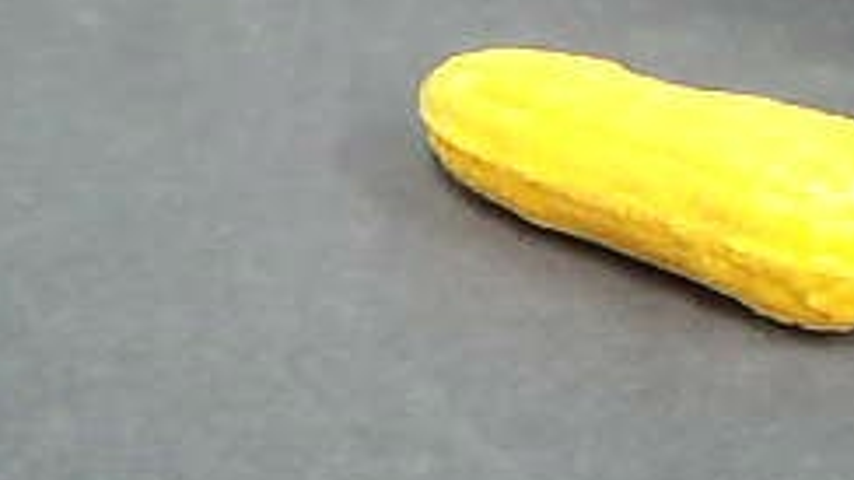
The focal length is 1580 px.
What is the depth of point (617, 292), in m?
0.362
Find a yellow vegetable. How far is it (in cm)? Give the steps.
Location: (792, 211)
Edges: (657, 264), (701, 88)
Apparent size = sqrt((701 - 657)^2 + (264 - 88)^2) = 181 px
Physical size ≈ 4.1 cm
Depth = focal length * physical size / apparent size = 1580 * 4.1 / 181 = 35.8 cm
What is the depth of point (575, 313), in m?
0.355
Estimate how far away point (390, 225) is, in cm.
38.8
